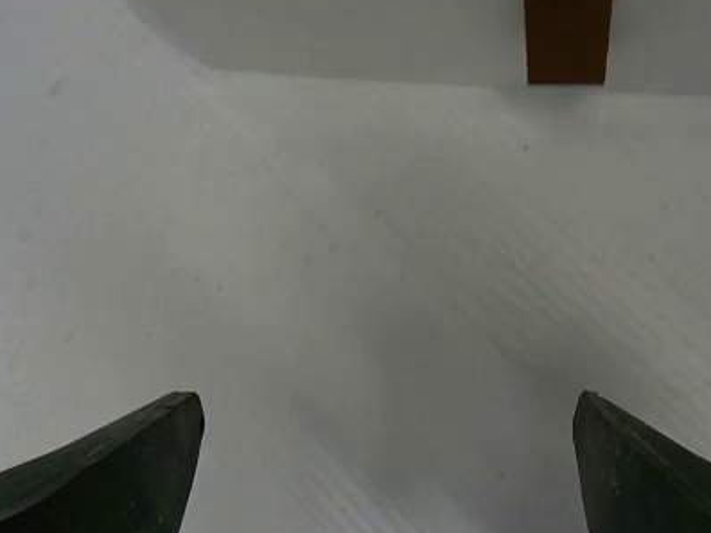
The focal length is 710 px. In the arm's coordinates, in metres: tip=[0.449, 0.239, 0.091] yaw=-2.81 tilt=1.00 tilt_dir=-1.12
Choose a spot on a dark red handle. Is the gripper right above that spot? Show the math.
Dark red handle: at (568, 29)
Spot straight below the gripper: (436, 411)
Offset right in the image ≈ 0.039 m
Offset up in the image ≈ 0.089 m
Image right, in the arm's axes = (cos(yaw), sin(yaw)) = (cos(-2.81), sin(-2.81)) = (-0.946, -0.326)
Image up, in the arm's axes = (-sin(yaw), cos(yaw)) = (0.326, -0.946)
Move = offset right · image right + offset up · image up = 0.039 · (-0.946, -0.326) + 0.089 · (0.326, -0.946) = (-0.008, -0.097) m
Goal = tip + move = (0.449, 0.239) + (-0.008, -0.097) = (0.441, 0.142) m
Distance to move = √((-0.008)² + (-0.097)²) = 0.097 m
Lined up (within 0.02 m)? 0.097 ≥ 0.02, so no
